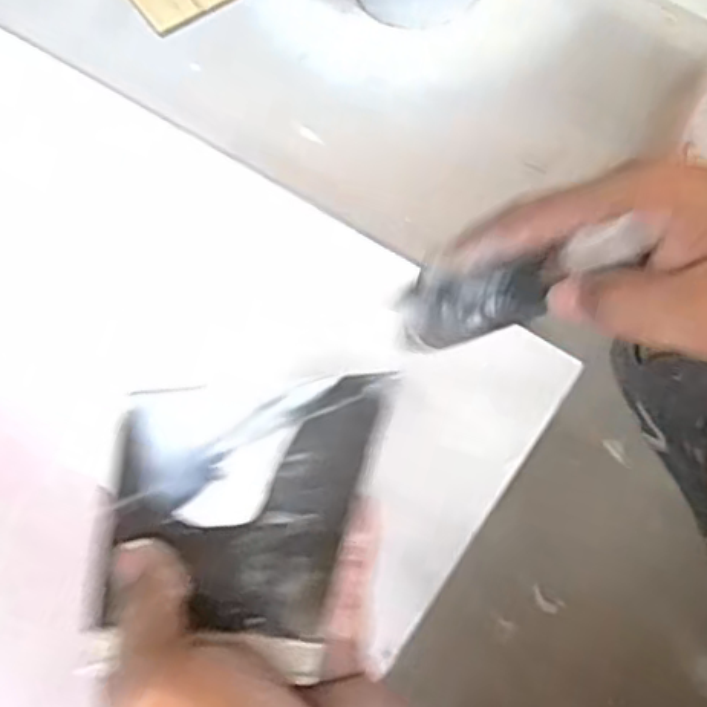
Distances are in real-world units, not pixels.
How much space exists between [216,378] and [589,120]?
14.34 inches

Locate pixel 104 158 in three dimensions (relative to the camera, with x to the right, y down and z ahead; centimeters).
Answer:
(-19.6, -15.4, 67.8)

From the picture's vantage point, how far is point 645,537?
693 mm

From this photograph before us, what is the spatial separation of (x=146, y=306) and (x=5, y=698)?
259 millimetres

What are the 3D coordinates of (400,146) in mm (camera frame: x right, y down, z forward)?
(37, -166, 687)

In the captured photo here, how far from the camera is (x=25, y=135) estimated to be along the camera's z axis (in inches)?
27.30

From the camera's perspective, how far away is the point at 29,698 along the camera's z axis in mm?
533

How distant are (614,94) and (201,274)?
0.368m

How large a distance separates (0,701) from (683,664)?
1.522ft

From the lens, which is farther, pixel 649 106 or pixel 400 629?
pixel 649 106

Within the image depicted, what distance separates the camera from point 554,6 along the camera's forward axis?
0.740m

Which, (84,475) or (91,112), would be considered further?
(91,112)

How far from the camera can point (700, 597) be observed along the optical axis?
2.207 feet

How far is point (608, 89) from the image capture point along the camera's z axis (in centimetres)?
70.6

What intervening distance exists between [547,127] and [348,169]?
0.538 feet

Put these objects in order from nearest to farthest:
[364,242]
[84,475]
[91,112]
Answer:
1. [84,475]
2. [364,242]
3. [91,112]

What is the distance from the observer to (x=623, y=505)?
70.5 centimetres

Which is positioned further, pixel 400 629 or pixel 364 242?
pixel 364 242

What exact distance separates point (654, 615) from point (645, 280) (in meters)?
0.446

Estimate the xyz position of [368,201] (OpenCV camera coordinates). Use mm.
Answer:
(11, -118, 666)

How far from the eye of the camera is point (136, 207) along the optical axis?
0.658 m

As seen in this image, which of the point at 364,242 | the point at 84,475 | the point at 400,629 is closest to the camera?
the point at 400,629

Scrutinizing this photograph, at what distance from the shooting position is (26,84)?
0.717 meters
